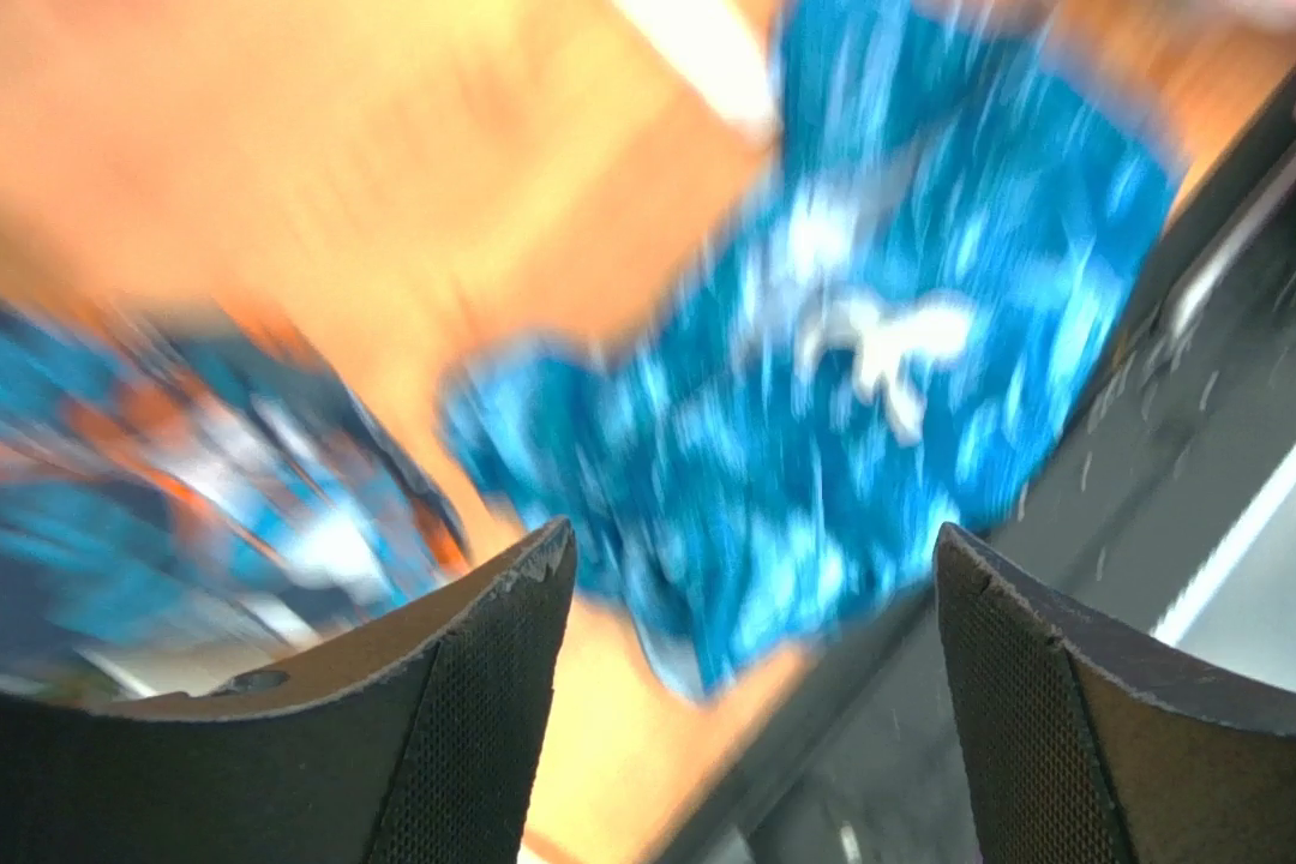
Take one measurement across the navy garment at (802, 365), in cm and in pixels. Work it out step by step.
Real size ≈ 40.6 cm
Opposite edges: (592, 596), (1064, 78)
Size in pixels = √((1064 - 592)² + (596 - 78)²) = 701 px
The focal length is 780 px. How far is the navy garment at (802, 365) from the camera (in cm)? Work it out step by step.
Distance = focal length × real size / size in pixels = 780 × 40.6 / 701 = 45.2 cm
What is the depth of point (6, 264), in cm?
43.1
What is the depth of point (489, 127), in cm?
46.7
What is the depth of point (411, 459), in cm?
44.6
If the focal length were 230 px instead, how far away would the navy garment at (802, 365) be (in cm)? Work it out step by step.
Distance = focal length × real size / size in pixels = 230 × 40.6 / 701 = 13.3 cm
